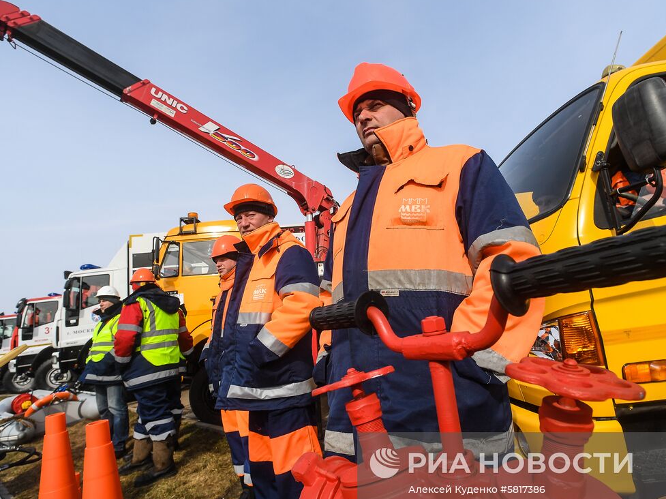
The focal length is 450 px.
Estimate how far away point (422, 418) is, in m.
1.02
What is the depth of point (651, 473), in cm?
133.8
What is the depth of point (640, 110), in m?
1.03
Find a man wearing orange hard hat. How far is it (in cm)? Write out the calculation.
Location: (420, 266)
Endpoints: (392, 68), (431, 437)
Size in the image = sqrt((431 - 392)^2 + (437 - 68)^2) = 371 px
True size ≈ 92.0 cm
Distance from the camera = focal length * true size / size in the image = 450 * 92.0 / 371 = 111.6 cm
